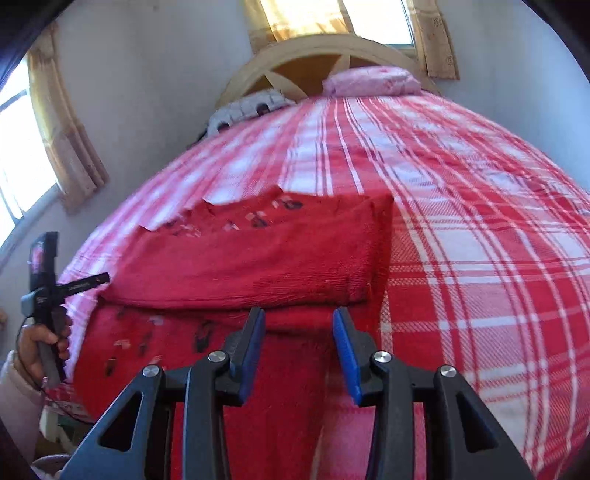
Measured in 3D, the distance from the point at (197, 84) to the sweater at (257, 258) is 2.101 meters.
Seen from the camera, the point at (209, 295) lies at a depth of 0.183 meters.
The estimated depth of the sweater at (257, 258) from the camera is 0.206 meters.
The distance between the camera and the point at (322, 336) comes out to 0.134 meters.
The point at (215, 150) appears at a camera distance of 0.799 meters.
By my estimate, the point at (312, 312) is 0.145 meters from the camera.
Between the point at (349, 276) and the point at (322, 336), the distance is 0.044 meters.
